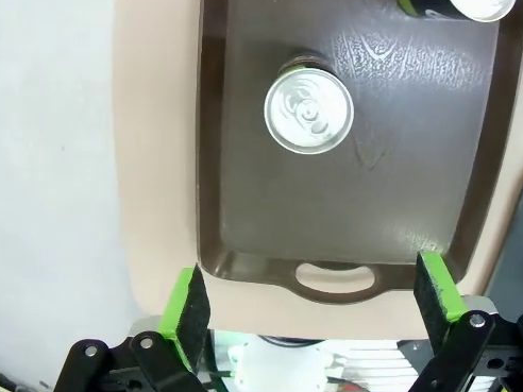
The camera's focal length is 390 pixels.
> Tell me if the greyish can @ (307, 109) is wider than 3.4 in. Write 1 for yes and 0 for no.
0
